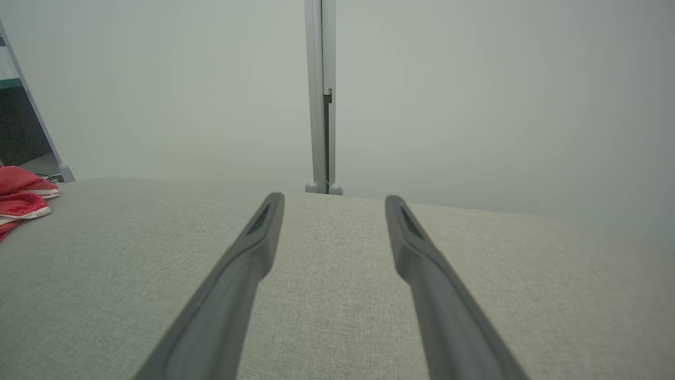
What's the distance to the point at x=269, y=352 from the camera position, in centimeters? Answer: Looks like 19.6 cm.
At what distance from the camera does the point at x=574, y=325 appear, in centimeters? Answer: It's about 21.3 cm away.
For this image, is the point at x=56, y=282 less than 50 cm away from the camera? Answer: Yes.
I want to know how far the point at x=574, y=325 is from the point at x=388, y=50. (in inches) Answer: Roughly 21.4 in in a straight line.
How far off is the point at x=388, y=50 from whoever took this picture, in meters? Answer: Depth: 0.550 m.
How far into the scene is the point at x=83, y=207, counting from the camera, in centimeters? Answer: Roughly 40.3 cm from the viewpoint.
